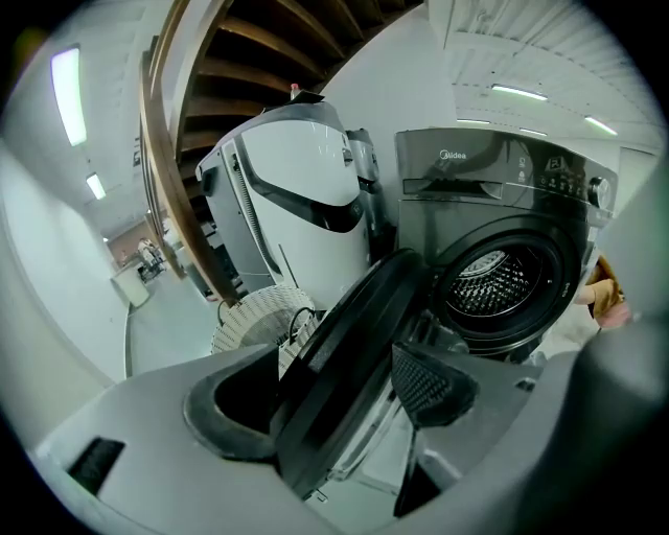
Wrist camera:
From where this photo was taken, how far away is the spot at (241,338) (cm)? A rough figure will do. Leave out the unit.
60
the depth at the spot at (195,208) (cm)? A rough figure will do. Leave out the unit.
106
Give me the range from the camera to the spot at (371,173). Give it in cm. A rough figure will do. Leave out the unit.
107
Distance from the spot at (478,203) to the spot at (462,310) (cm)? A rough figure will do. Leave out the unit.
58
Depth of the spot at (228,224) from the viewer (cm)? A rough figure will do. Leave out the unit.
60
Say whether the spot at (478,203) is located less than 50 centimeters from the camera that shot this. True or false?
true
